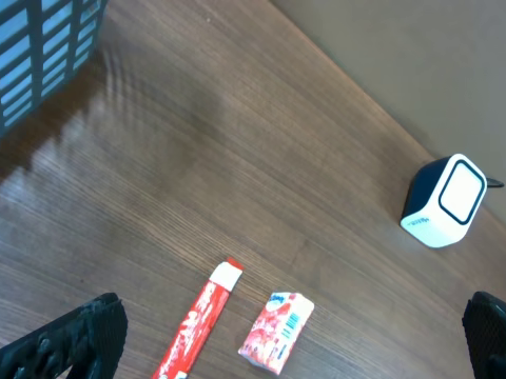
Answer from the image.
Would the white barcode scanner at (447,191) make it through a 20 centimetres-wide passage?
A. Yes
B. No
A
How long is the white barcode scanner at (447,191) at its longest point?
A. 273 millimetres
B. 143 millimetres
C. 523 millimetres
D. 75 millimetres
B
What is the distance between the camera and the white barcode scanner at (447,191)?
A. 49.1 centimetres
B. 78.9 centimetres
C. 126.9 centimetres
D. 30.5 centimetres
A
